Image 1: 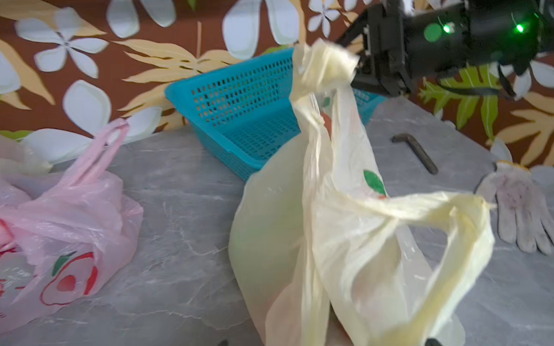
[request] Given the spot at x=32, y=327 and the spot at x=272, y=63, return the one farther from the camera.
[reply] spot at x=272, y=63
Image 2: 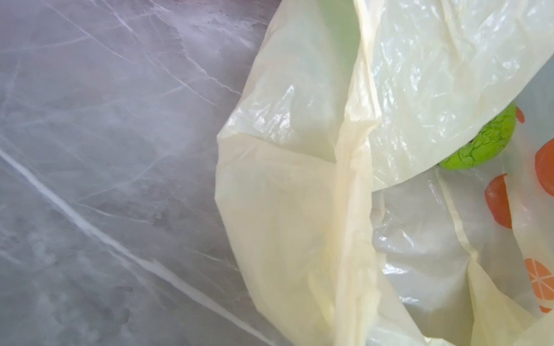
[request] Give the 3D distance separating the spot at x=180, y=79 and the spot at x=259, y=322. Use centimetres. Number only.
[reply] 15
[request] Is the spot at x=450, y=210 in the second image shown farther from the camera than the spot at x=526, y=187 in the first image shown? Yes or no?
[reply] No
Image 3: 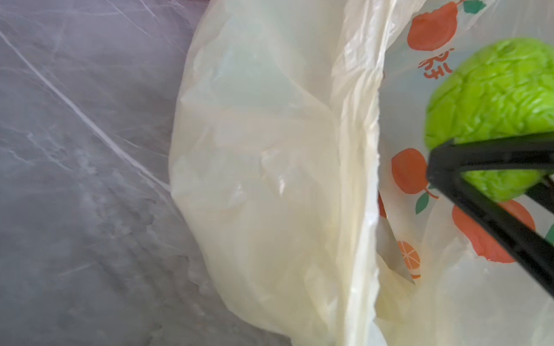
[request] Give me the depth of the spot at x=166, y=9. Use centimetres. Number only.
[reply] 27
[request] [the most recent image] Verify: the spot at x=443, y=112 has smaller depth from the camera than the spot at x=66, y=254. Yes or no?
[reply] Yes
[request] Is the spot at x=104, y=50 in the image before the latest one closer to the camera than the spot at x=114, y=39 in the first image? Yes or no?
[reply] Yes
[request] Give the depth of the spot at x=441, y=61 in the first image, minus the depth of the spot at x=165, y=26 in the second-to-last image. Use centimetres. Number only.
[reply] 4
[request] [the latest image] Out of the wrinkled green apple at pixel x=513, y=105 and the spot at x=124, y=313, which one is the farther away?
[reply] spot at x=124, y=313
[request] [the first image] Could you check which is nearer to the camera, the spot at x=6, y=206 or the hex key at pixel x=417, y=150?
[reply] spot at x=6, y=206
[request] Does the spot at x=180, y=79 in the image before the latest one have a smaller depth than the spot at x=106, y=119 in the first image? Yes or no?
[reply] Yes
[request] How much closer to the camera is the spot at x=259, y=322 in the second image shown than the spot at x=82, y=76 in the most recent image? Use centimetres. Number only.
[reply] 6
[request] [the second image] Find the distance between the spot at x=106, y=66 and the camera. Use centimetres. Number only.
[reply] 20
